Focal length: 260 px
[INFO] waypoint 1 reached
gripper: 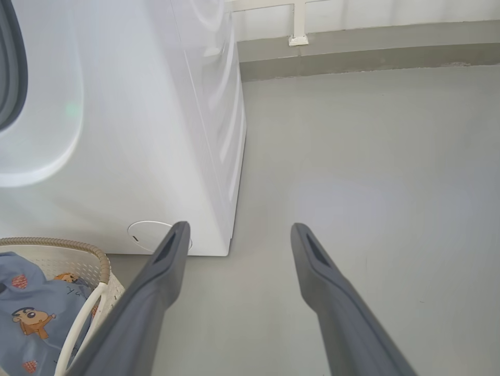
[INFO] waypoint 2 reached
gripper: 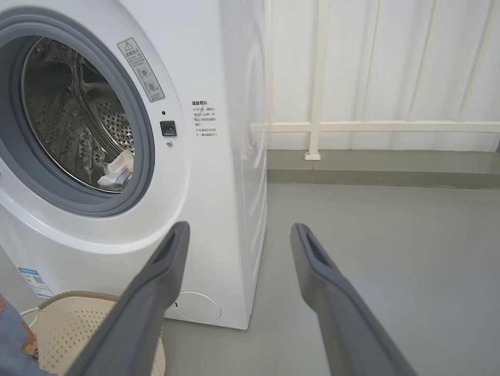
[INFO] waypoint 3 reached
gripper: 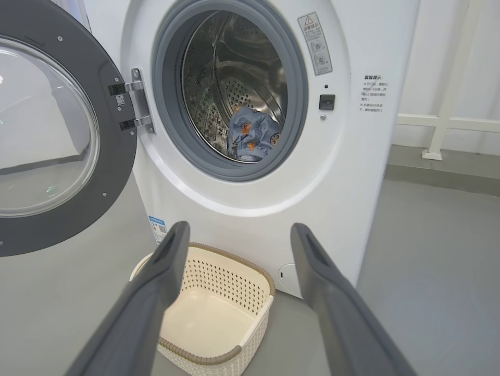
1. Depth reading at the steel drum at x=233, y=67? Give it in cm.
74.5 centimetres
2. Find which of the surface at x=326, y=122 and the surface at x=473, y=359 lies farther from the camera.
the surface at x=473, y=359
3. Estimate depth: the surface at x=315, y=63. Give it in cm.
36.6 centimetres
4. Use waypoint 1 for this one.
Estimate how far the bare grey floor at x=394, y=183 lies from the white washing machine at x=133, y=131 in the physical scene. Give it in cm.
50.7 centimetres
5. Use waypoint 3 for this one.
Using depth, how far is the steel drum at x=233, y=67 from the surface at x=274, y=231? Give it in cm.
50.5 centimetres
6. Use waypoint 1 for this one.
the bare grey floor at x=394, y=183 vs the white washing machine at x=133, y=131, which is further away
the bare grey floor
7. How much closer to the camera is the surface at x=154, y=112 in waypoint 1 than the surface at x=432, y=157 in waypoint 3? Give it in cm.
79.2 centimetres
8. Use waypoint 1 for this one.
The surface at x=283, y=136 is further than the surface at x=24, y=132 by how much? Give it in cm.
39.1 centimetres
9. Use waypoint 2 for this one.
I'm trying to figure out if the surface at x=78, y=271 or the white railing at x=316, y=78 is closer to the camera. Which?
the surface at x=78, y=271
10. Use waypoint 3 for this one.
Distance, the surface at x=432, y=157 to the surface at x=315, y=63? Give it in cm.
90.5 centimetres
